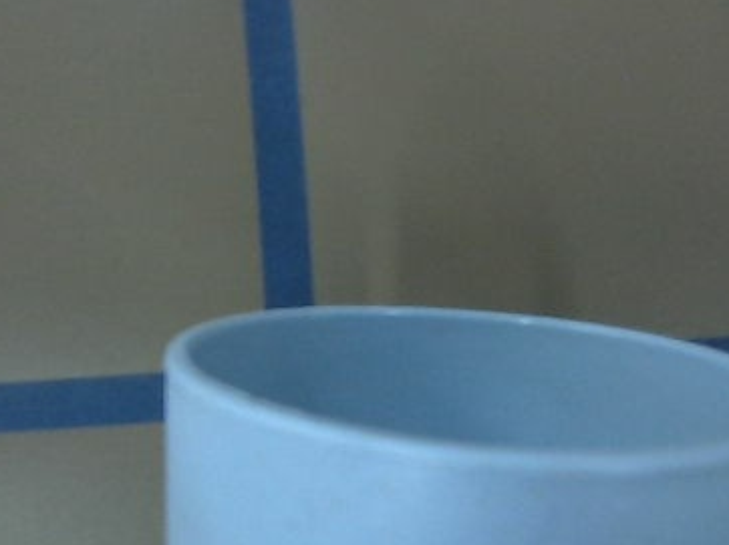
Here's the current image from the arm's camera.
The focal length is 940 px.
Please report the distance between the lens and the point at column 214, row 238.
Options: 24 inches | 7 inches | 4 inches | 13 inches

7 inches

What's the spatial distance between the point at column 168, row 159 and the point at column 452, row 169?
Options: 1 inch | 2 inches

2 inches

Distance of the point at column 450, row 31 relative to the point at column 522, row 276?
Options: 4 inches | 2 inches | 1 inch

2 inches

How far is the point at column 649, row 204 from me, looking through this camera?
Options: 5 inches | 8 inches

8 inches

